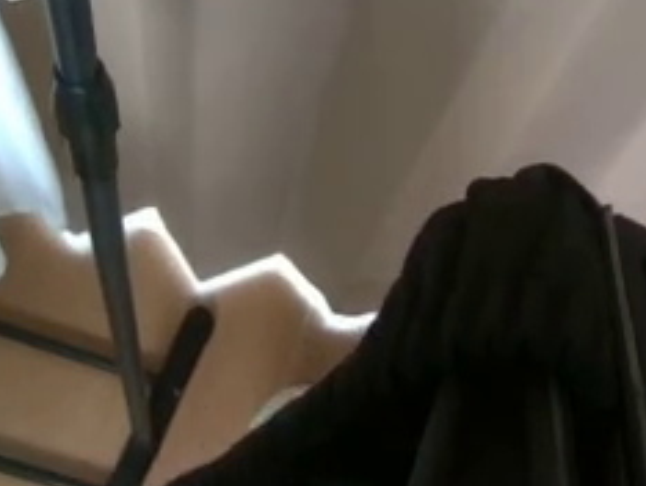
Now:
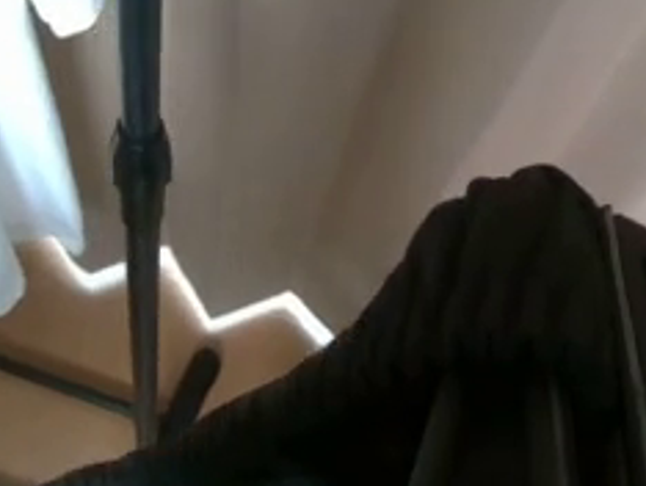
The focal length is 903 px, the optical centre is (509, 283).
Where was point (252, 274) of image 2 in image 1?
[233, 231]
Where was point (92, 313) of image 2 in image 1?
[81, 277]
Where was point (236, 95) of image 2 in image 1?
[203, 50]
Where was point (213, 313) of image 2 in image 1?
[203, 274]
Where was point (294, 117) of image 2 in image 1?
[265, 71]
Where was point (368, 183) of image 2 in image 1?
[348, 137]
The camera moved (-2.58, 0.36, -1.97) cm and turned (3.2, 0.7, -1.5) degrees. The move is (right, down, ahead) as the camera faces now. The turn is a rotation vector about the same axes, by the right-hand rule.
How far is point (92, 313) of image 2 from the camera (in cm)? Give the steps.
Match in image 1: (81, 277)
Lens distortion: small
With the camera's turn undone = (81, 277) rotated by (-3.2, -0.7, 1.5) degrees = (67, 316)
Disparity in x = 67 − 92 = -25 px
Pixels from centre = 67 − 509 = -442 px
Depth = (focal length × move right − pixels from centre × move ahead) ÷ disparity = (903 × (-2.58) − (-442) × (-1.97)) ÷ (-25) = (-2329.74 − 870.74) ÷ (-25) = -3200.48 ÷ (-25) = 128.0 cm
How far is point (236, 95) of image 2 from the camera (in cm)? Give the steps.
Match in image 1: (203, 50)
Lens distortion: small
With the camera's turn undone = (203, 50) rotated by (-3.2, -0.7, 1.5) degrees = (200, 94)
Disparity in x = 200 − 236 = -36 px
Pixels from centre = 200 − 509 = -309 px
Depth = (focal length × move right − pixels from centre × move ahead) ÷ disparity = (903 × (-2.58) − (-309) × (-1.97)) ÷ (-36) = (-2329.74 − 608.73) ÷ (-36) = -2938.47 ÷ (-36) = 81.6 cm
